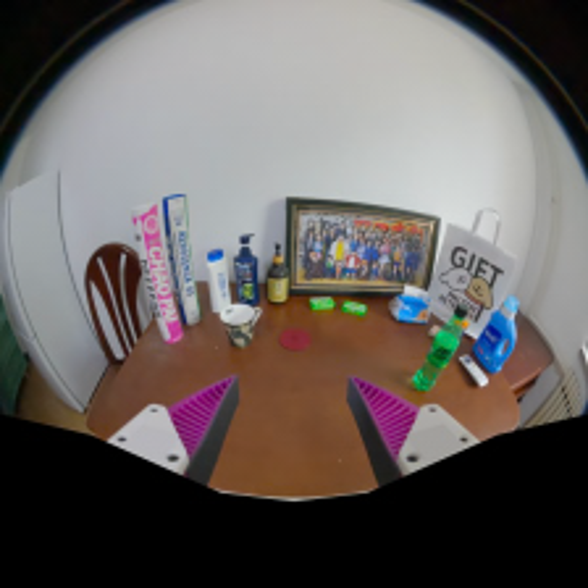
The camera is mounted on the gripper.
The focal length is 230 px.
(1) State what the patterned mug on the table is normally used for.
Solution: Drinking beverages.
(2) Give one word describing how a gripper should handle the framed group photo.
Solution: Carefully
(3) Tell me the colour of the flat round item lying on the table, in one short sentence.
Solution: The flat round item is red.
(4) What is the distance between the camera and the white bottle near [219, 279]? Tell me briefly.
Solution: The depth is 27.4 inches.
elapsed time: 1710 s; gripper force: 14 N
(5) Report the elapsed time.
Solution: 1710 s
(6) So how far away from us is the white gift bag near [471, 274] in this picture? Tell me briefly.
Solution: Around 24.4 inches.
(7) Depth reading at the brown wooden table near [290, 368]? Tell me briefly.
Solution: It's about 22.0 inches away.
